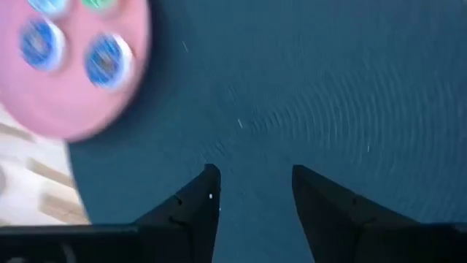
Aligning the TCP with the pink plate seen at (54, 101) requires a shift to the left.
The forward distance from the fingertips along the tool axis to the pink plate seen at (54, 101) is 0.146 m.
